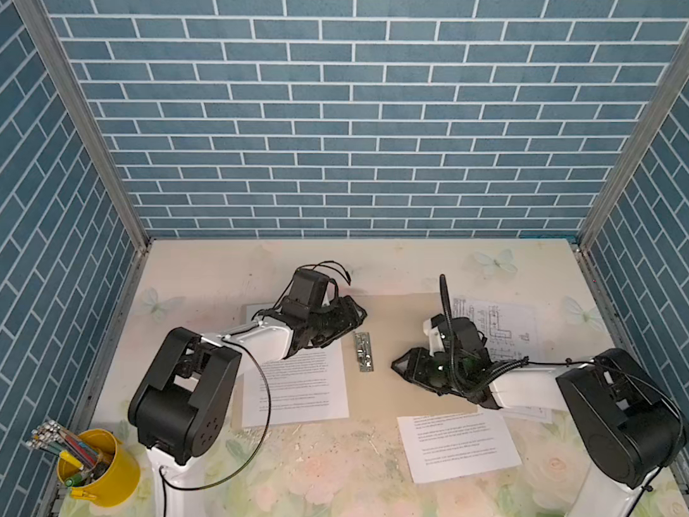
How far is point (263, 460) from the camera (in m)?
0.872
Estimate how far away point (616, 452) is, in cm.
49.0
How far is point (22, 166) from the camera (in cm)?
82.3
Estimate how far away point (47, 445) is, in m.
0.723
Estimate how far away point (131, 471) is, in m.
0.859
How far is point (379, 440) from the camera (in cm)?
89.6
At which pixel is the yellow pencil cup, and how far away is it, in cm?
(102, 471), 73.9 cm
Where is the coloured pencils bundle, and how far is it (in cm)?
(78, 461), 75.7 cm
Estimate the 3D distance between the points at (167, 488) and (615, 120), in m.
1.106
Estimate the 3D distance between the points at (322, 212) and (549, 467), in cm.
77.0
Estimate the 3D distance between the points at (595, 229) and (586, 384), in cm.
86.7
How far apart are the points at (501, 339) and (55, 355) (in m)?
0.930
